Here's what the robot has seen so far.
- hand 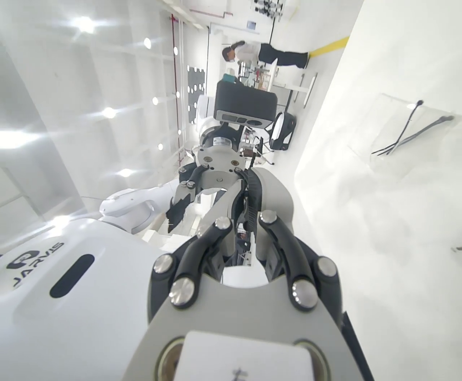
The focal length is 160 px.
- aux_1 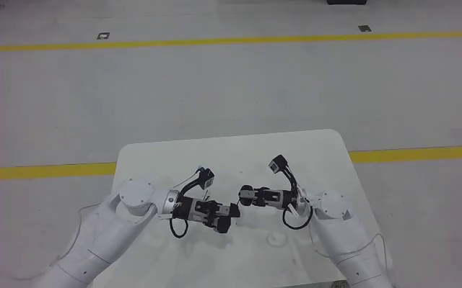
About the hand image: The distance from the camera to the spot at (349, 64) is 41.9 cm.
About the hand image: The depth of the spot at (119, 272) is 31.5 cm.
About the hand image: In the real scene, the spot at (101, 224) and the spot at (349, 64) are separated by 72.8 cm, point to point.
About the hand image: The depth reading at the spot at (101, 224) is 37.4 cm.
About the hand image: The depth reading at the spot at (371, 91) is 32.3 cm.
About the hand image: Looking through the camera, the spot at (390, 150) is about 25.8 cm away.
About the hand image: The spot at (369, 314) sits 24.0 cm from the camera.
